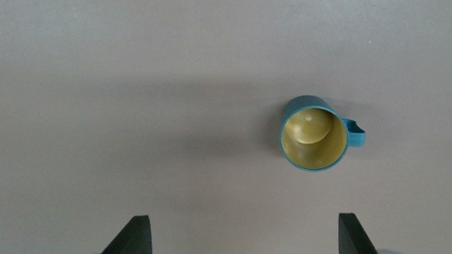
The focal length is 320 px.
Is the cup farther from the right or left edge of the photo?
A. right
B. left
B
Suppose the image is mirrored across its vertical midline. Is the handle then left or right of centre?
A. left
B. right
A
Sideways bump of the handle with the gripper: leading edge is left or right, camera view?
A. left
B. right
B
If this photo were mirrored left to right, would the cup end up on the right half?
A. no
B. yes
A
